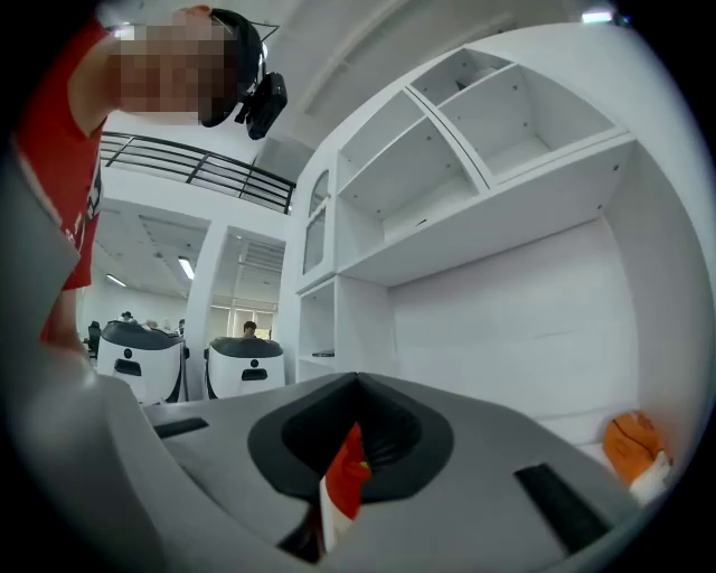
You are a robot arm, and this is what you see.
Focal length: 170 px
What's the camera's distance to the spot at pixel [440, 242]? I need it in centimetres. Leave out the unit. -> 31.1
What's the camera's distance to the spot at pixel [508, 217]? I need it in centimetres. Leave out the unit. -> 22.4
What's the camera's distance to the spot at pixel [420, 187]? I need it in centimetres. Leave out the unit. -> 51.7
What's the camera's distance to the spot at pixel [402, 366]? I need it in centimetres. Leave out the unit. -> 51.2
